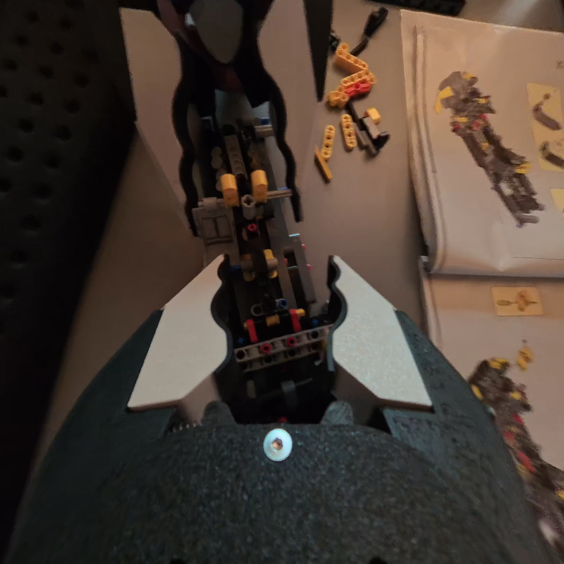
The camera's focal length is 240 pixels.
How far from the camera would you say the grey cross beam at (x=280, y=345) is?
It's roughly 0.147 meters from the lens.

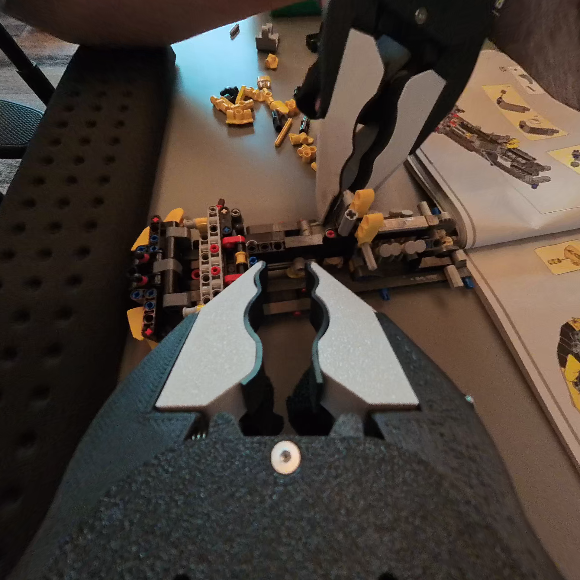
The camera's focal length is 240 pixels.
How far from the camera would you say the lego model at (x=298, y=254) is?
It's roughly 0.161 meters from the lens.

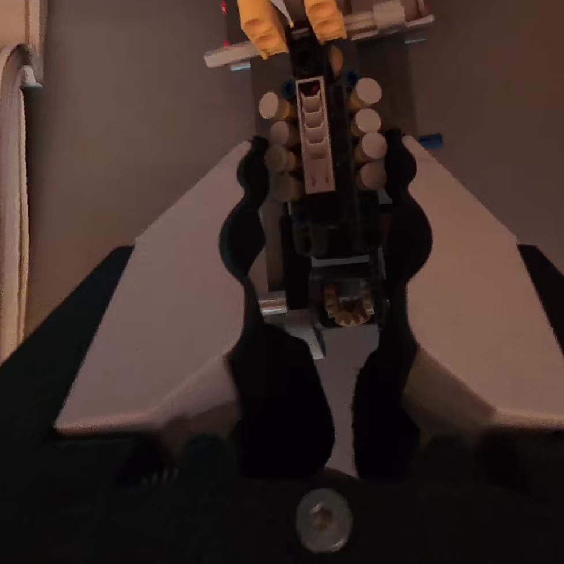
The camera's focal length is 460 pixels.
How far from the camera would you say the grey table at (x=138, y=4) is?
It's roughly 0.201 meters from the lens.

